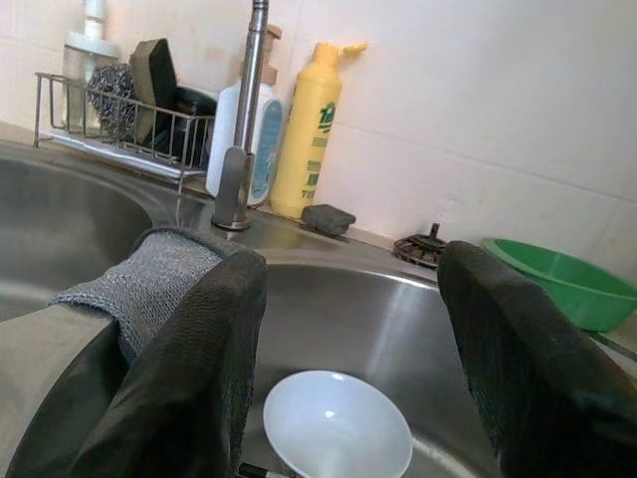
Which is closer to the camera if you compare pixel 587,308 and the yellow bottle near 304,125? Pixel 587,308.
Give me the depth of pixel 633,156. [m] ~0.430 metres.
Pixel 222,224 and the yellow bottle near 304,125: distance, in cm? ~14.6 centimetres.
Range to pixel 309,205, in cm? ~48.5 centimetres.
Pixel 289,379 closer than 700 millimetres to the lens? Yes.
